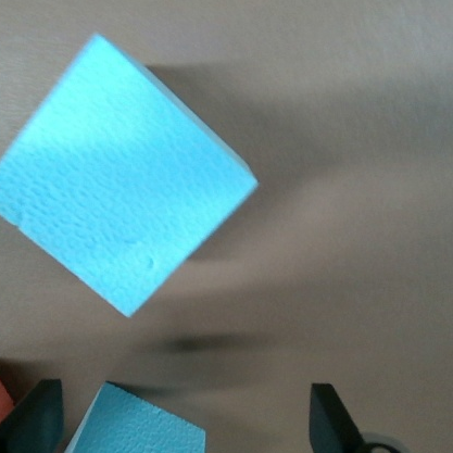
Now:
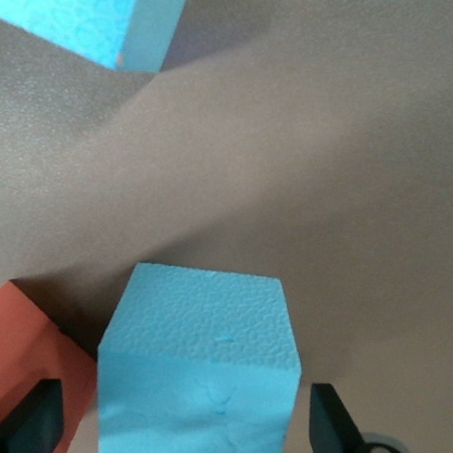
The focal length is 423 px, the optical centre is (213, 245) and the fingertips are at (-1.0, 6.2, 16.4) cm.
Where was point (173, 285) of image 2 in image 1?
[126, 416]
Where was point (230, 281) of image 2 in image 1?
[169, 424]
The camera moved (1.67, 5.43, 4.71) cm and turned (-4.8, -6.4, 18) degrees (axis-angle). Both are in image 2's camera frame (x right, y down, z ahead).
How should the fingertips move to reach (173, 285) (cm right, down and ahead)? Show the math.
In image 1: (126, 416)
Lens distortion: small
Without the rotation = (126, 416) rotated by (4.8, 6.4, -18) degrees = (225, 385)
Shift in y = 385 − 285 = 100 px
Pixels from centre = 385 − 245 = 140 px
Depth = (focal length × move down − pixels from centre × move ahead) / shift = (423 × 5.43 − 140 × 4.71) / 100 = (2296.89 − 659.4) / 100 = 1637.49 / 100 = 16.4 cm
Right of the camera = (x − centre x) × depth / focal length = (173 − 213) × 16.4 / 423 = -1.6 cm
Down from the camera = (y − centre y) × depth / focal length = (285 − 245) × 16.4 / 423 = 1.6 cm
From the fingertips = (right, down, depth) − fingertips = (-1.6, 1.6, 16.4) − (-1.0, 6.2, 16.4) = (-0.6, -4.6, 0.0) cm
Would the fingertips close on that exact spot? no
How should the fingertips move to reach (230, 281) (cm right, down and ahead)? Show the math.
In image 1: (169, 424)
Lens distortion: small
Without the rotation = (169, 424) rotated by (4.8, 6.4, -18) degrees = (267, 382)
Shift in y = 382 − 281 = 101 px
Pixels from centre = 382 − 245 = 137 px
Depth = (focal length × move down − pixels from centre × move ahead) / shift = (423 × 5.43 − 137 × 4.71) / 101 = (2296.89 − 645.27) / 101 = 1651.62 / 101 = 16.4 cm
Right of the camera = (x − centre x) × depth / focal length = (230 − 213) × 16.4 / 423 = 0.7 cm
Down from the camera = (y − centre y) × depth / focal length = (281 − 245) × 16.4 / 423 = 1.4 cm
From the fingertips = (right, down, depth) − fingertips = (0.7, 1.4, 16.4) − (-1.0, 6.2, 16.4) = (1.7, -4.8, 0.0) cm
Would the fingertips close on that exact spot? no
